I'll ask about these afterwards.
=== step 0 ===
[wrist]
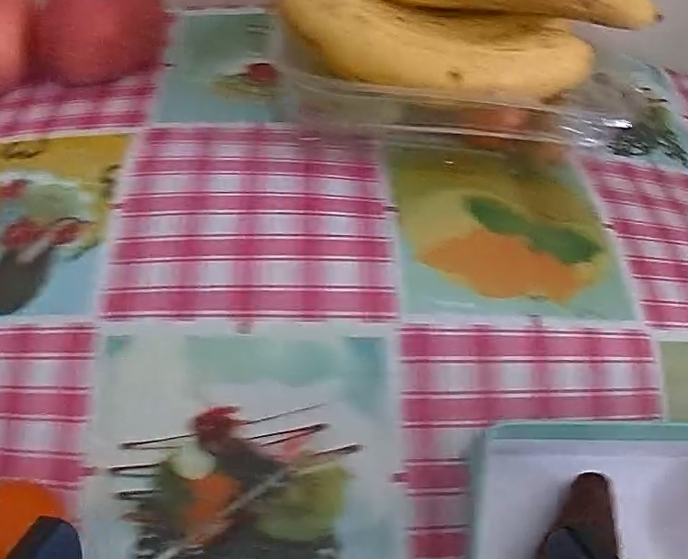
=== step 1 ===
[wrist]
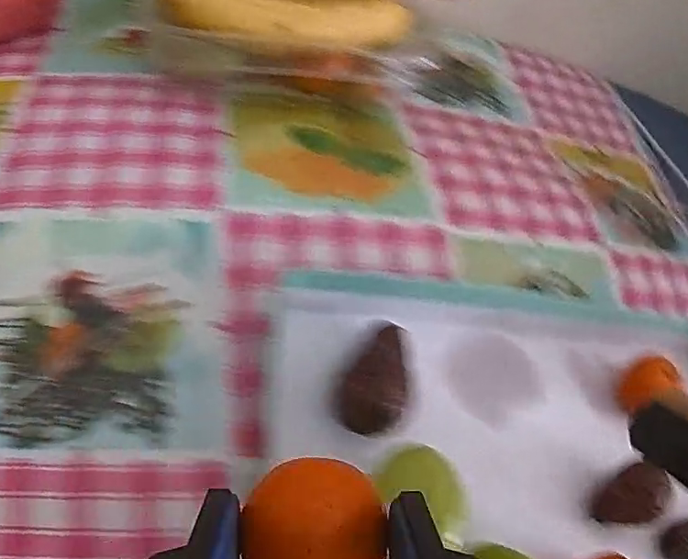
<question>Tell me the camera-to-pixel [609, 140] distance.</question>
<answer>44.7 cm, roughly.</answer>
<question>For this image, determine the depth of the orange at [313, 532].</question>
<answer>Maybe 10.6 cm.</answer>
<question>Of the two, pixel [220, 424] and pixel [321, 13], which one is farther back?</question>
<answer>Pixel [321, 13] is farther.</answer>
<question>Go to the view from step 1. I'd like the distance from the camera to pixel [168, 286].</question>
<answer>About 24.7 cm.</answer>
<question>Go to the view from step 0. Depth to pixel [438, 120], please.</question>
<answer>24.4 cm, roughly.</answer>
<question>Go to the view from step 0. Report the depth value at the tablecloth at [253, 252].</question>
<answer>That's 23.7 cm.</answer>
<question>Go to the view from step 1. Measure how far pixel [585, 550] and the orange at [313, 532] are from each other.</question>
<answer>About 18.9 cm apart.</answer>
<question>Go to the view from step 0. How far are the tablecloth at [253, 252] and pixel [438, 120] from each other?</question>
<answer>About 10.0 cm, straight-line.</answer>
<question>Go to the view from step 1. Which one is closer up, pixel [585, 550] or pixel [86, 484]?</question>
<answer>Pixel [86, 484] is nearer the lens.</answer>
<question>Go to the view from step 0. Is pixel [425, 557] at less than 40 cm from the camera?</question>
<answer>Yep</answer>
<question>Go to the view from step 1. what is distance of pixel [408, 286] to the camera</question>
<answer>I'd say 25.4 cm.</answer>
